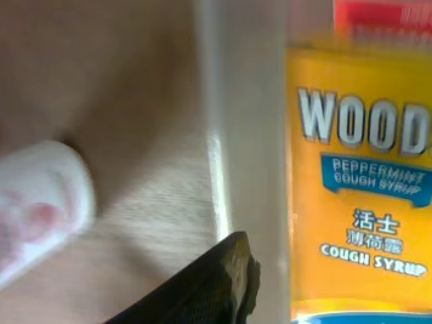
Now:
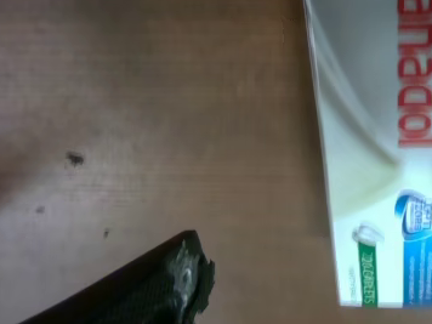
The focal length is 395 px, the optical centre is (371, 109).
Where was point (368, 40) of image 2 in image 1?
out of view
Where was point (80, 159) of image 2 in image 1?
out of view
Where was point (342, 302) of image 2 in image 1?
out of view
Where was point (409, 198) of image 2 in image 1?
out of view
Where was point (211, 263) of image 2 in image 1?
on the gripper
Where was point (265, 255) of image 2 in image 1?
out of view
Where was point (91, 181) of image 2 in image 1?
out of view
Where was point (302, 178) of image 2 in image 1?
out of view
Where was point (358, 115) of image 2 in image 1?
out of view
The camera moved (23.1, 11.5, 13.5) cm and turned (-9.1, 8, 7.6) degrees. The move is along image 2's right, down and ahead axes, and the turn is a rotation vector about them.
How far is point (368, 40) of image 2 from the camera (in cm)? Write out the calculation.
In image 1: out of view, so can't triangulate
Depth ≈ 9.0 cm
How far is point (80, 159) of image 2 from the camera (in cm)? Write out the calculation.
In image 1: out of view, so can't triangulate
Depth ≈ 13.7 cm
